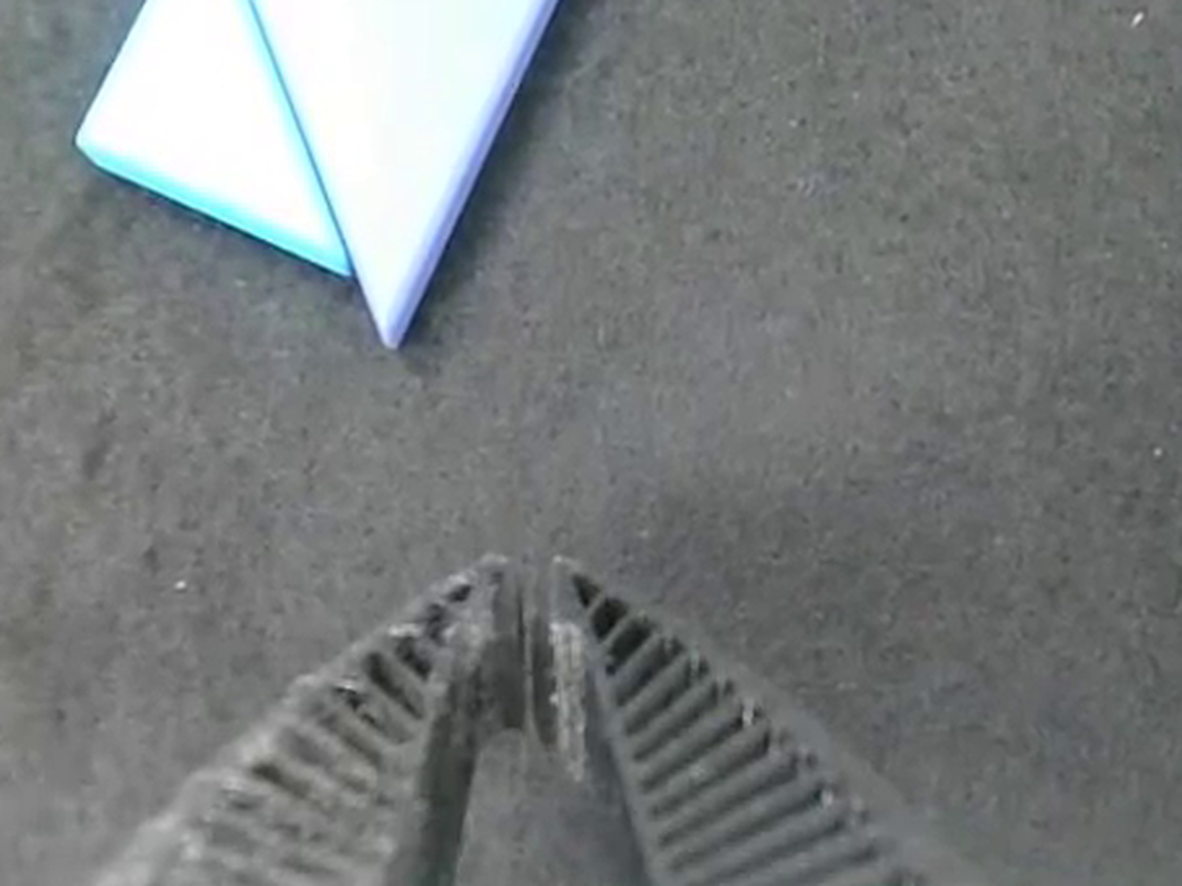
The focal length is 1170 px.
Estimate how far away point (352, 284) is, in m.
0.151
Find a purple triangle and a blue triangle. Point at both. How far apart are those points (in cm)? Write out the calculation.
Purple triangle: pixel (424, 53), depth ~ 14.5 cm
Blue triangle: pixel (206, 94), depth ~ 14.2 cm
Difference across the image ~ 2.6 cm
Depth difference = 14.5 - 14.2 = 0.3 cm
Distance = sqrt(difference across the image**2 + depth difference**2) = sqrt(2.6**2 + 0.3**2) = 2.6 cm
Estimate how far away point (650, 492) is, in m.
0.152
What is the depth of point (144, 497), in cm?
14.6
